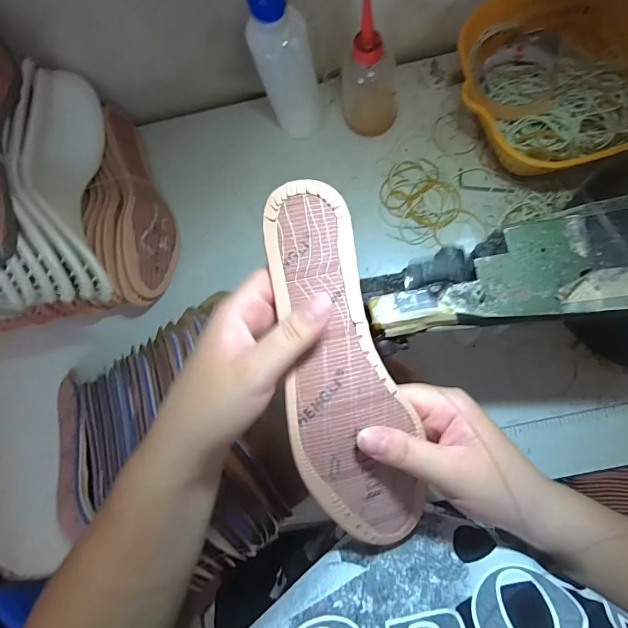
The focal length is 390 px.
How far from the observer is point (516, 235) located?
261 mm

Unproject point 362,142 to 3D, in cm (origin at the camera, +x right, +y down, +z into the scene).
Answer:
(6.3, -21.4, 47.8)

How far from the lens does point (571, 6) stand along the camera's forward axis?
39.5 centimetres

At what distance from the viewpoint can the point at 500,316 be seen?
0.842ft

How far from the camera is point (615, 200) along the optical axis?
26.1cm

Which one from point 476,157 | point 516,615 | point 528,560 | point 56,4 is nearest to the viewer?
point 516,615

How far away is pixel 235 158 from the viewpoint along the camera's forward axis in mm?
516

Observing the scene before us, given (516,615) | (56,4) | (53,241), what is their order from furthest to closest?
(56,4) → (53,241) → (516,615)

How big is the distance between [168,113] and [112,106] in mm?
61

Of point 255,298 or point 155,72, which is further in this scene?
point 155,72

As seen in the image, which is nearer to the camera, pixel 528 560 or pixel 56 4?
pixel 528 560

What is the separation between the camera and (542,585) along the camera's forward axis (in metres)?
0.210

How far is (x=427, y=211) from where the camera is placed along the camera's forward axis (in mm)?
454

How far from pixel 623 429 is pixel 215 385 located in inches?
17.24

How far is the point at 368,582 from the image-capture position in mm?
255

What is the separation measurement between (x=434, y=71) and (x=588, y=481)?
32.72 inches

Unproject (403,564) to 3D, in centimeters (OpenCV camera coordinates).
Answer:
(6.3, 17.3, 26.4)

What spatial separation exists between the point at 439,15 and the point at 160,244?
40.9 cm

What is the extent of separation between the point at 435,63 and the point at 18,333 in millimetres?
621

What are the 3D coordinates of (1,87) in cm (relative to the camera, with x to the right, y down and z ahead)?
(-23.6, -17.4, 32.4)

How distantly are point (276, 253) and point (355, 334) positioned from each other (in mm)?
70

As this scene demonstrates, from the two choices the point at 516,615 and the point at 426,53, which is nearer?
the point at 516,615

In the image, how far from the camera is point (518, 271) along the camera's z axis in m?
0.257
